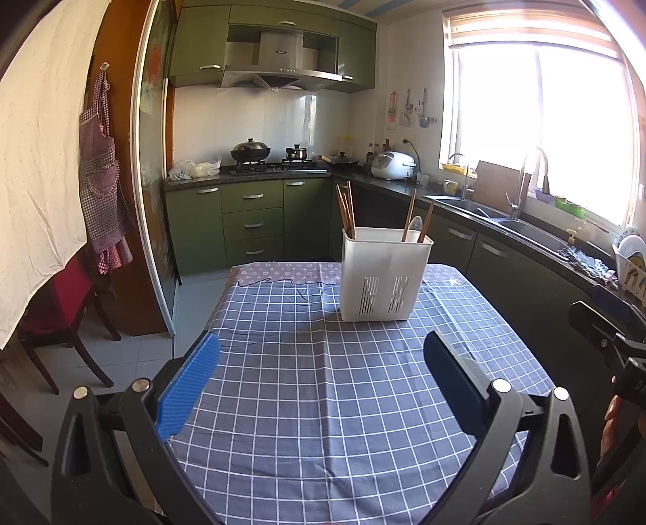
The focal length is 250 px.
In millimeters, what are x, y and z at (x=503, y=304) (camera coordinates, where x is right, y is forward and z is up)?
(722, 778, -158)

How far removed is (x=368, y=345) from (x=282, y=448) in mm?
217

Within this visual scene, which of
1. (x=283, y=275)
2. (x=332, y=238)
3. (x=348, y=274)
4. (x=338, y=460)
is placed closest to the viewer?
(x=338, y=460)

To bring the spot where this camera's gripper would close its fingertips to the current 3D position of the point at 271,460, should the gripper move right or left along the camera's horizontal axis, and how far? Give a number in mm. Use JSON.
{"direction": "left", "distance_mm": 54}

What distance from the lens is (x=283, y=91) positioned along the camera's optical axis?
1.880 meters

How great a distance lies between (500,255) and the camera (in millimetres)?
770

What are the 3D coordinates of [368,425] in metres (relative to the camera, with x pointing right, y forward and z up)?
(0.058, 0.255, -0.196)

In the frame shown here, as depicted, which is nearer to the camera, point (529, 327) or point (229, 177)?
point (529, 327)

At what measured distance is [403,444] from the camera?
225 mm

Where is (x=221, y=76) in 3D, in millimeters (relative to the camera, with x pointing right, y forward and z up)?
(-767, 1403, 1460)

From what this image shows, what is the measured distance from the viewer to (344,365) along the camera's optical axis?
345 mm

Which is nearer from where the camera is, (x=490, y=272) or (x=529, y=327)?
(x=529, y=327)

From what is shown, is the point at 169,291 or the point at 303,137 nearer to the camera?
the point at 169,291

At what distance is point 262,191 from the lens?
67.66 inches

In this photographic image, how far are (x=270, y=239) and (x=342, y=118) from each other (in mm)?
1471

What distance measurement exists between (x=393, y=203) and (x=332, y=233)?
0.830m

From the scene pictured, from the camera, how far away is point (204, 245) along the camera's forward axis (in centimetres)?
170.9

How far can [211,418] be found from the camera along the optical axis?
24.4cm

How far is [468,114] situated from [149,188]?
2.126m

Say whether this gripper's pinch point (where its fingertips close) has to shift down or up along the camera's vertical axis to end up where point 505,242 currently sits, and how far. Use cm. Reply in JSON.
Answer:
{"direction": "up", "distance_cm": 12.0}

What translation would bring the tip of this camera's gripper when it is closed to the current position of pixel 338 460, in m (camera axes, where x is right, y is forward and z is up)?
(0.020, 0.080, -0.181)

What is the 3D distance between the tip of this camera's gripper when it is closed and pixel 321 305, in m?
0.348

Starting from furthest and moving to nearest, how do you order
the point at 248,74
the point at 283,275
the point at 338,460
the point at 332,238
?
the point at 332,238, the point at 248,74, the point at 283,275, the point at 338,460

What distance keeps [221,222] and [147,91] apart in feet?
3.552

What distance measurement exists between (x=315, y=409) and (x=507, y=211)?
1.394m

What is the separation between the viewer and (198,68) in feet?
3.942

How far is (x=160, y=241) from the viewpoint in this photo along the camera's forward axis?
4.266 ft
